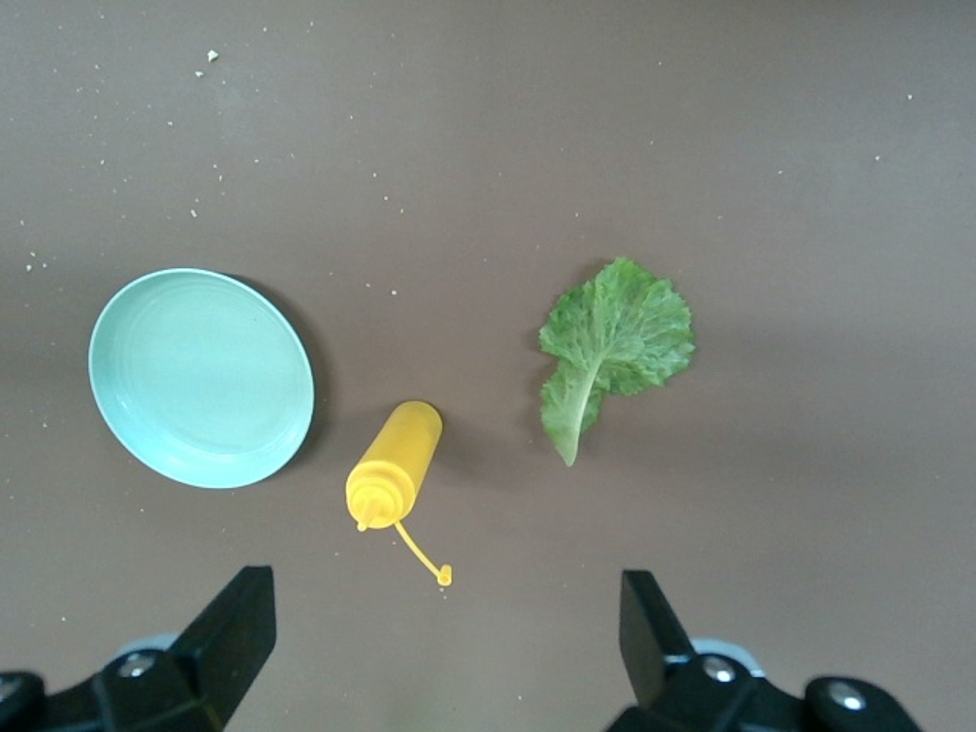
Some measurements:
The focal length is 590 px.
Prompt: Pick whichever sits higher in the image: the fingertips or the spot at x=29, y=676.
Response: The fingertips

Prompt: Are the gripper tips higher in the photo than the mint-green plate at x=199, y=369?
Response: No

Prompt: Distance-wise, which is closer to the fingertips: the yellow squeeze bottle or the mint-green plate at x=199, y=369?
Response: The yellow squeeze bottle

